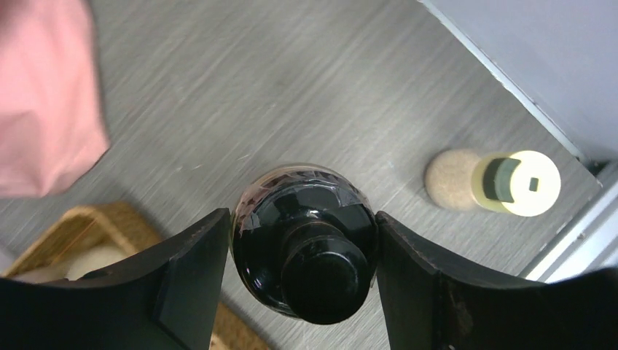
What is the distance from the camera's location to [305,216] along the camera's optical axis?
115 mm

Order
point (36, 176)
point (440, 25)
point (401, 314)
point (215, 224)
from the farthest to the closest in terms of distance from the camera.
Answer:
point (440, 25), point (36, 176), point (215, 224), point (401, 314)

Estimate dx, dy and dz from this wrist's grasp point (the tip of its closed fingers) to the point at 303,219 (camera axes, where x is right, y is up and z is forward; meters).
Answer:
(0.002, 0.003, -0.036)

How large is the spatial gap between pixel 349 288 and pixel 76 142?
31.8 cm

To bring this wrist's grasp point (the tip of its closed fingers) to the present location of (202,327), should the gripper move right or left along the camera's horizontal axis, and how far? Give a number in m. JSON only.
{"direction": "left", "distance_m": 0.032}

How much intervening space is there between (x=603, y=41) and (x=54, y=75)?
19.42 inches

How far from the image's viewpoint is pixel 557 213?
328 mm

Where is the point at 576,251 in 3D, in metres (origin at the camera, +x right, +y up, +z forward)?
(0.288, -0.077, 0.330)

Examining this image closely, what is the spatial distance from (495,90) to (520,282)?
321mm

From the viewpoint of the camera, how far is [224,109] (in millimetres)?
317

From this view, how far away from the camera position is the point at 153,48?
0.314 meters

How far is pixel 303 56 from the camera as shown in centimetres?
31.8

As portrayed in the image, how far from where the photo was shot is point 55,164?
0.297 meters

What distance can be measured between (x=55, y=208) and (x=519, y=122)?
484mm

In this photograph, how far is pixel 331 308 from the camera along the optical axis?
0.098 m

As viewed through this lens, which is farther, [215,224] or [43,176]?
[43,176]

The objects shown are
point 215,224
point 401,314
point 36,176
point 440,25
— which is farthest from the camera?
point 440,25

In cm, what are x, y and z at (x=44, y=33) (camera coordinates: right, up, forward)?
(-24.5, 13.7, 29.3)

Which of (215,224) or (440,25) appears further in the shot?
(440,25)

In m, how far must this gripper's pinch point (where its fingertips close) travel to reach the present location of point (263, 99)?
0.199

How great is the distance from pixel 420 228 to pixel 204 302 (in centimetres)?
26.6

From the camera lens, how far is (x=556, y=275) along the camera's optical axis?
33.0 cm

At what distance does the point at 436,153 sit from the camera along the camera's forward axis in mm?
323

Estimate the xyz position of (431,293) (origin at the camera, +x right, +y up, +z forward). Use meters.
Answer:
(0.031, -0.028, 0.076)

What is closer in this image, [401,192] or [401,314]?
[401,314]

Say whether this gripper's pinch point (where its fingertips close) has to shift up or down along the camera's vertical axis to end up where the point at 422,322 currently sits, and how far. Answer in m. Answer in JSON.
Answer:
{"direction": "down", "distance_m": 0.020}

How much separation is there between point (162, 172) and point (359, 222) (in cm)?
25.6
